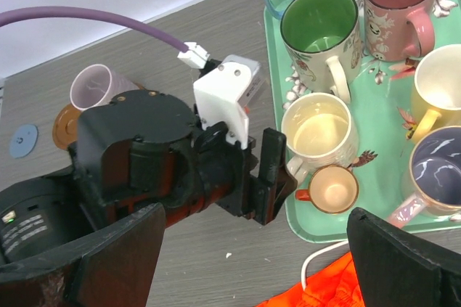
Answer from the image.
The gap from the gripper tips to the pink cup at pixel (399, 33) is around 0.378 m.
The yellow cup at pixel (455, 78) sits 0.362 m from the gripper's fingertips.
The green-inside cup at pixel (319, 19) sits 0.411 m from the gripper's fingertips.
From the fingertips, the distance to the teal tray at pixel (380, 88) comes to 0.402 m.
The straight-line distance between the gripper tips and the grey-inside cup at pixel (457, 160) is 0.345 m.
